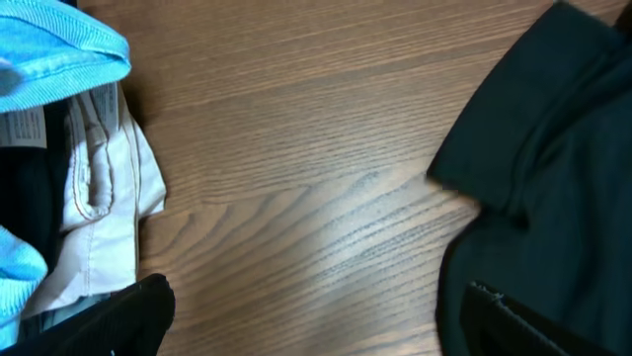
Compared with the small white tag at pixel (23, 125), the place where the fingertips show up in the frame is lower.
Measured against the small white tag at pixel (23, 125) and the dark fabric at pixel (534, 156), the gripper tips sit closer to the small white tag.
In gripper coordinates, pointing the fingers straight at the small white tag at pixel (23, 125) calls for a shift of 160 millimetres left and 22 millimetres up.
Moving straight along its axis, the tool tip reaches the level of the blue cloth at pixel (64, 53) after 117 millimetres.
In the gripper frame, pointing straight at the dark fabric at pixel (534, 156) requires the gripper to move down.
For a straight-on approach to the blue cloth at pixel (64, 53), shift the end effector 139 millimetres left and 57 millimetres up.
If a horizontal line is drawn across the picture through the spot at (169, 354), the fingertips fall above it.
